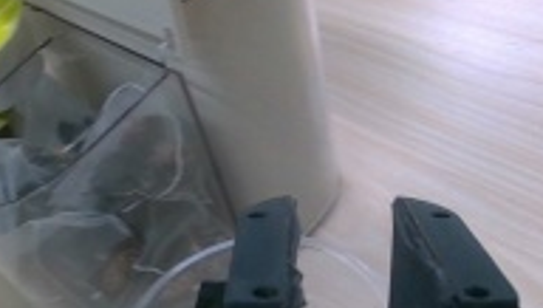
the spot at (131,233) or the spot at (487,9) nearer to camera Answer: the spot at (131,233)
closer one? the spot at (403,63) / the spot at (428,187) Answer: the spot at (428,187)
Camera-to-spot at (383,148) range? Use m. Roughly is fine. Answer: about 0.31 metres
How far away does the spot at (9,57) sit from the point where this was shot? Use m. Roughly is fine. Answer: about 0.24 metres
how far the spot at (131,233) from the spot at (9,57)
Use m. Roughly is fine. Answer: about 0.09 metres
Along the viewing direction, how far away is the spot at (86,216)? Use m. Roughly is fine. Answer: about 0.20 metres
